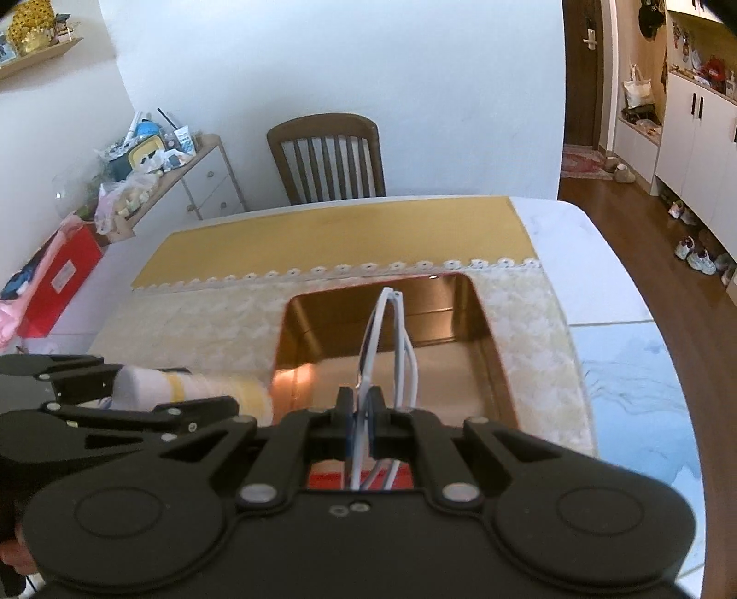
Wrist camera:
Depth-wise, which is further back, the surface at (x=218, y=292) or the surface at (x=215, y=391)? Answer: surface at (x=218, y=292)
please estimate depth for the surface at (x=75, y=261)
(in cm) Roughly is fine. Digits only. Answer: 60
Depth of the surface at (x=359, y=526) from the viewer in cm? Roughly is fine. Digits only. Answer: 5
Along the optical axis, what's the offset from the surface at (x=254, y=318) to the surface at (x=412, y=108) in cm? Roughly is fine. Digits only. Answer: 58
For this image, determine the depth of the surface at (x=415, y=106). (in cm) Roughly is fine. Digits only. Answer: 99
